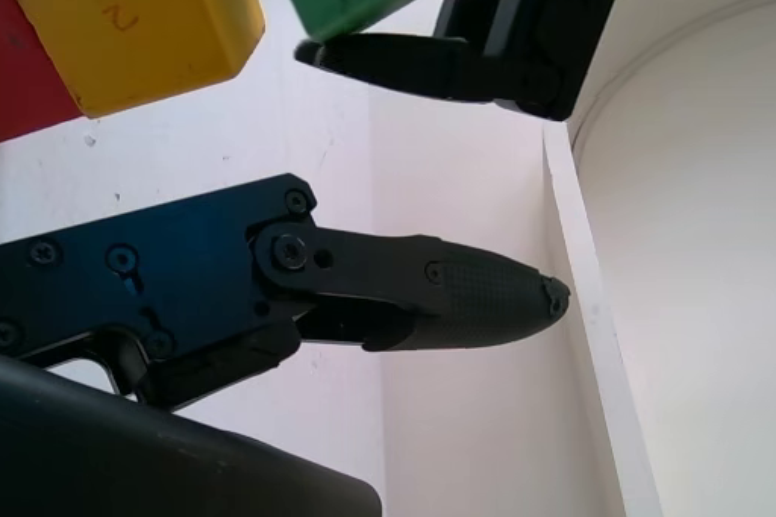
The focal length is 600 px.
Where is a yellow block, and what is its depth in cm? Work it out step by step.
Location: (129, 40)
Endpoints: (44, 46), (255, 46)
Apparent span = 255 - 44 = 211 px
True span ~ 5.7 cm
Distance = focal length * true span / apparent span = 600 * 5.7 / 211 = 16.2 cm
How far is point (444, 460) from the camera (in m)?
0.768
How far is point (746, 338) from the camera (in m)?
0.798
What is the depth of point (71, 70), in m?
0.166
